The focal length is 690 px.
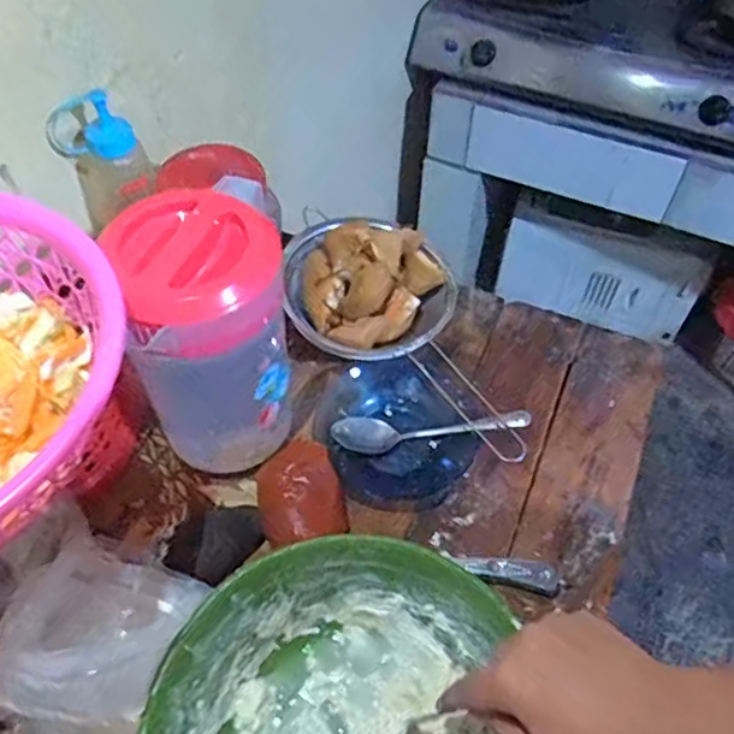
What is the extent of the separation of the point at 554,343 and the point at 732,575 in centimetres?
98.1

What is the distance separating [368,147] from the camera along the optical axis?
164.8cm

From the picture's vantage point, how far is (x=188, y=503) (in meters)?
0.597

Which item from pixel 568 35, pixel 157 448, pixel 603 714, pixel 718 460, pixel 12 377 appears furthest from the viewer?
pixel 718 460

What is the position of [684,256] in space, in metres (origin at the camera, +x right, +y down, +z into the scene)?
(0.697, -0.242, 1.513)

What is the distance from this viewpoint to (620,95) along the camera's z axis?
1.281 metres

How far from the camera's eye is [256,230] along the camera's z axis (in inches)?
19.30

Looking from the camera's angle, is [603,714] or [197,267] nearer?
[603,714]

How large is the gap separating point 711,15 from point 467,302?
3.197 feet

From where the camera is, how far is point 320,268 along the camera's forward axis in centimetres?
67.5

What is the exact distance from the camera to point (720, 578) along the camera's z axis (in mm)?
1397

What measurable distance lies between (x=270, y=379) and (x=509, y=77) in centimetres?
103.8

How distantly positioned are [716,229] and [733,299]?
0.929 ft

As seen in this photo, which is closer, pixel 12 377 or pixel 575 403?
pixel 12 377

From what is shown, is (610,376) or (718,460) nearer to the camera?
(610,376)

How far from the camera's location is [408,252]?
0.689 metres

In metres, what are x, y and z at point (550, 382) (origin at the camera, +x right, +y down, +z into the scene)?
(0.183, 0.015, 0.688)

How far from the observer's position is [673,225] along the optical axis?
138.2 cm

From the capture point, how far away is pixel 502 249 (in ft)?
5.637

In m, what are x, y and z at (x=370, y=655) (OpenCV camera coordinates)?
(0.002, 0.208, 0.498)

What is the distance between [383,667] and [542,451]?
0.253m

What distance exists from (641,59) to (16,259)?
1207 mm

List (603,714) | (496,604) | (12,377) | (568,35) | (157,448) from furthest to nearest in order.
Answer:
(568,35) → (157,448) → (496,604) → (12,377) → (603,714)
